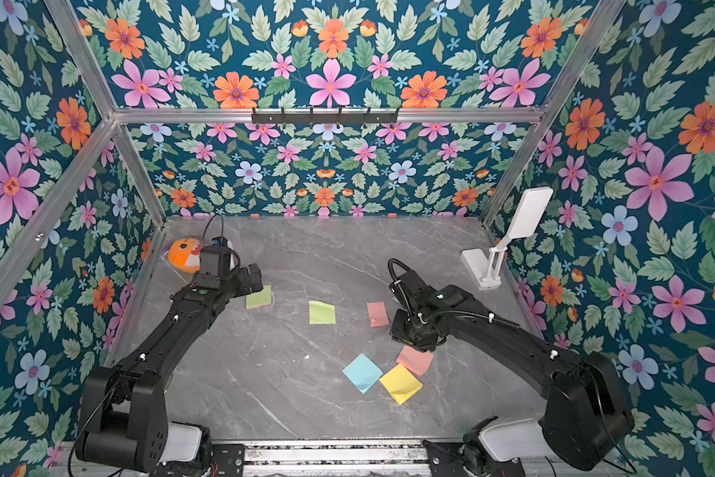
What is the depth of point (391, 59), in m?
0.848
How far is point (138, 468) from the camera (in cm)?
42.1
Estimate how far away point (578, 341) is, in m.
0.874
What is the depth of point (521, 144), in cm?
102.9
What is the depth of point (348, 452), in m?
0.778
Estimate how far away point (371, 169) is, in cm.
111.5
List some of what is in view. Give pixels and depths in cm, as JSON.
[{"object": "large blue memo pad", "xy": [363, 372], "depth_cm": 88.2}, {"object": "white phone stand", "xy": [485, 274], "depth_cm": 101.3}, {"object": "black hook rail", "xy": [260, 116], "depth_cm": 93.6}, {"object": "yellow memo pad", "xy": [400, 384], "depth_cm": 85.8}]
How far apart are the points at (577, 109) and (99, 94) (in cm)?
121.9
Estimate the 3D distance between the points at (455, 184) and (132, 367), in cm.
108.7
